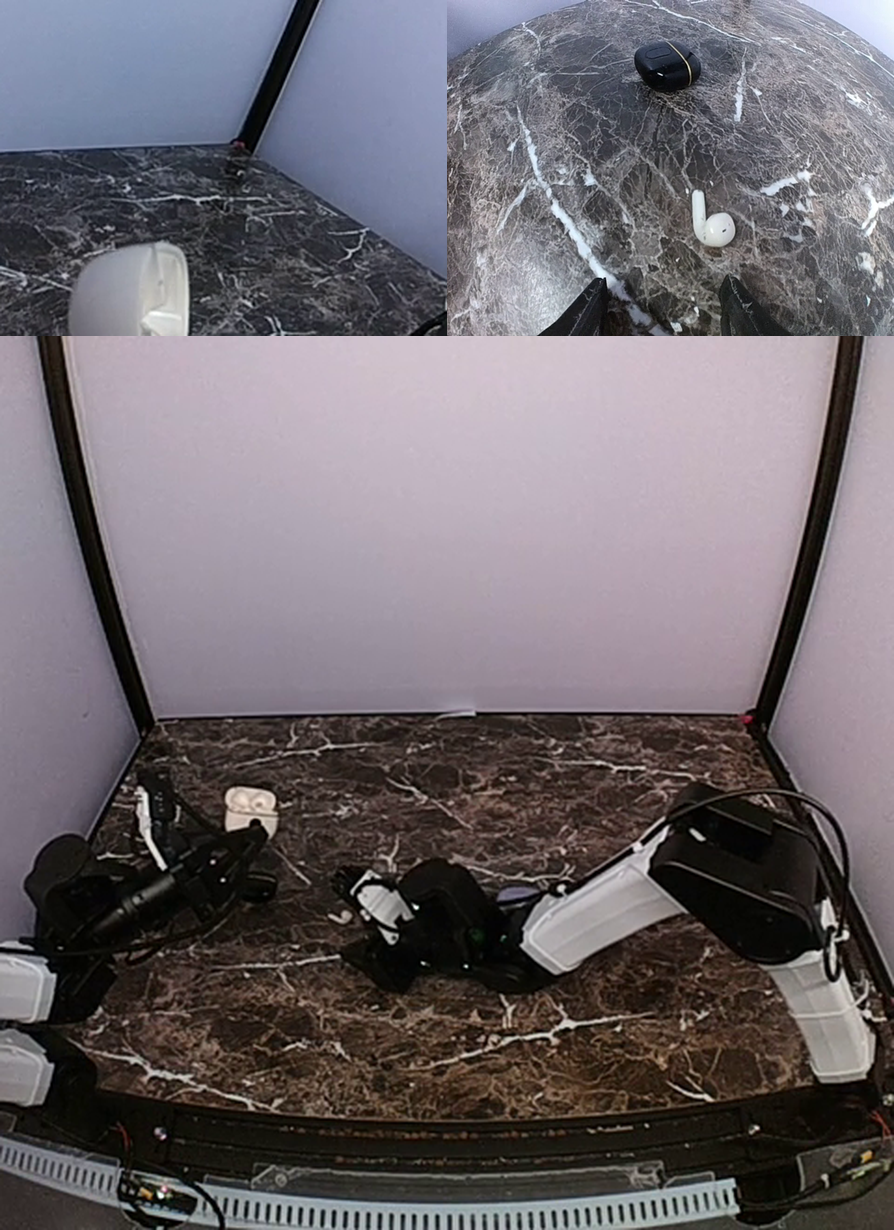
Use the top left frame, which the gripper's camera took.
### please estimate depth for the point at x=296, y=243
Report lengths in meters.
approximately 0.69 m

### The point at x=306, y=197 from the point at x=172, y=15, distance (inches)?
approximately 14 in

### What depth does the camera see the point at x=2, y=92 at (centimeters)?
approximately 60 cm

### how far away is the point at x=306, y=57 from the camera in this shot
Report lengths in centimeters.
approximately 98 cm

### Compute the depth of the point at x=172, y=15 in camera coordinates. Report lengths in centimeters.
approximately 75 cm

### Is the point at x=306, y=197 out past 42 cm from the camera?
yes

